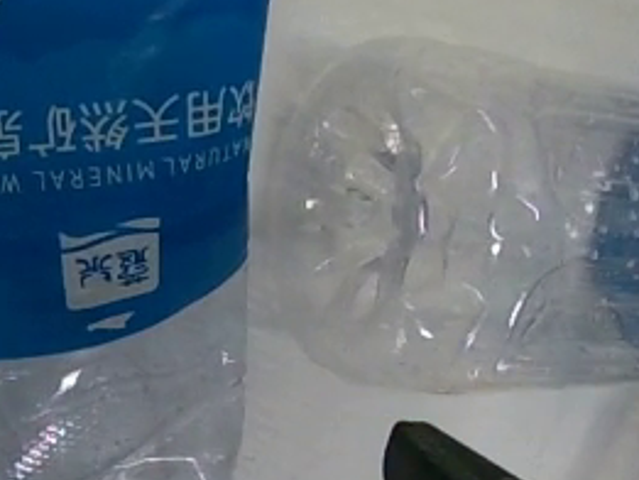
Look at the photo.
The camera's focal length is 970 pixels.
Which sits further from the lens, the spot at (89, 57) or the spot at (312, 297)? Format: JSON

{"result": "spot at (312, 297)"}

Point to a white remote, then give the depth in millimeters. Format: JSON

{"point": null, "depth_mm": null}

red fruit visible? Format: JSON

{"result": false}

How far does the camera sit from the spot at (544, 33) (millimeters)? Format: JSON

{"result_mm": 231}

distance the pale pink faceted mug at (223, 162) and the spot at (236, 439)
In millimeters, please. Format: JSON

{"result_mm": null}

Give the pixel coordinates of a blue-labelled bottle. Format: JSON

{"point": [6, 197]}

